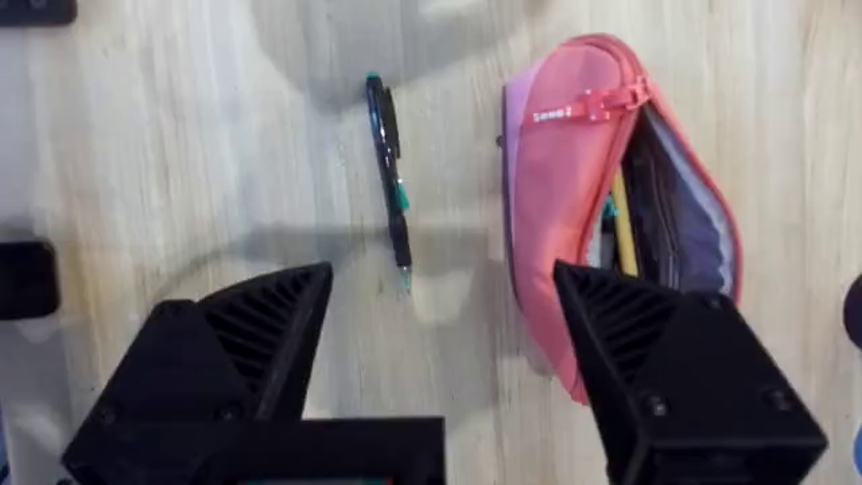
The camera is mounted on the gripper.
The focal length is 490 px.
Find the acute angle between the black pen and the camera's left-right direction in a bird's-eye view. 81°
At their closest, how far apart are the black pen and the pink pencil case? 6 centimetres
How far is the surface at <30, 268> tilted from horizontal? 5°
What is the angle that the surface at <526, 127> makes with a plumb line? 16°
